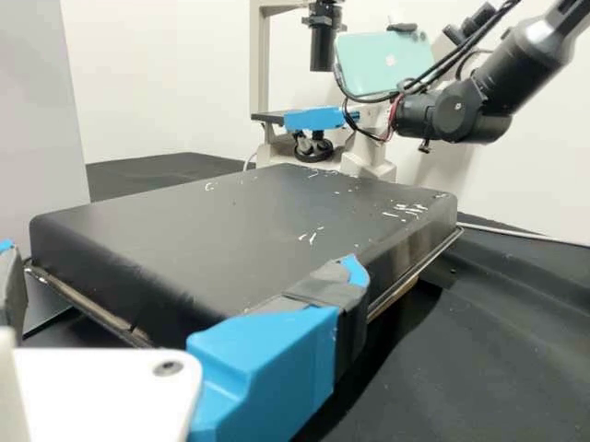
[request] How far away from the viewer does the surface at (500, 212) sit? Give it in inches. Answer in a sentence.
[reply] Measured from the camera, the surface at (500, 212) is 29.7 in away.
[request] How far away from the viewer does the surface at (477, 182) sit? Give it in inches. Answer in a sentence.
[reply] Measured from the camera, the surface at (477, 182) is 30.3 in away.
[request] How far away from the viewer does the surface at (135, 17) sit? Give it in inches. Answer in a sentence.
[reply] Measured from the camera, the surface at (135, 17) is 41.8 in away.
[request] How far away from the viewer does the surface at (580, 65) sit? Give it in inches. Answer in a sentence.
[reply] Measured from the camera, the surface at (580, 65) is 25.7 in away.
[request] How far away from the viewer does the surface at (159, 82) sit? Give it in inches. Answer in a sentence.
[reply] Measured from the camera, the surface at (159, 82) is 45.4 in away.
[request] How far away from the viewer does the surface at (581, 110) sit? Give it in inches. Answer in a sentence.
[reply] Measured from the camera, the surface at (581, 110) is 25.8 in away.
